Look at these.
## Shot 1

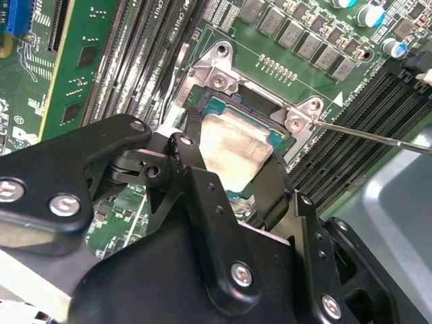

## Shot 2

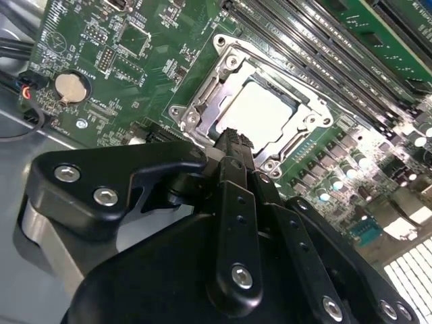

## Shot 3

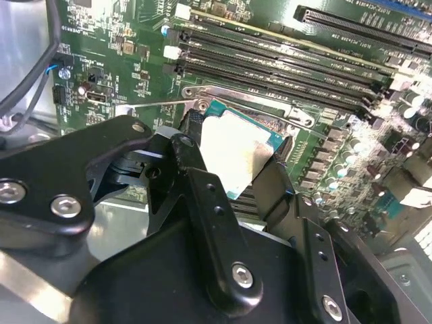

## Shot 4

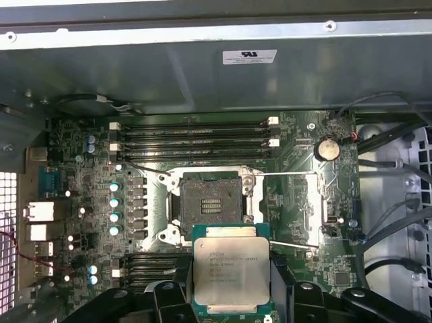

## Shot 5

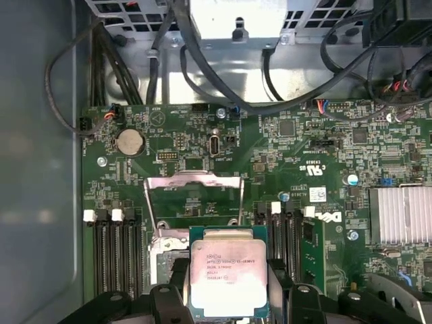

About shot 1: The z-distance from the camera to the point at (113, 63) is 12.9 cm.
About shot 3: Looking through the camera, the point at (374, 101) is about 18.2 cm away.
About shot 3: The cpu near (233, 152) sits 14.5 cm from the camera.
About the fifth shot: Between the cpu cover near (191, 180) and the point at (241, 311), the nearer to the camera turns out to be the point at (241, 311).
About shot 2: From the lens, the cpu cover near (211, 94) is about 17.7 cm away.
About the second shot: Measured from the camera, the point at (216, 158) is 12.8 cm away.
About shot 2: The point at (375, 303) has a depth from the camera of 7.7 cm.
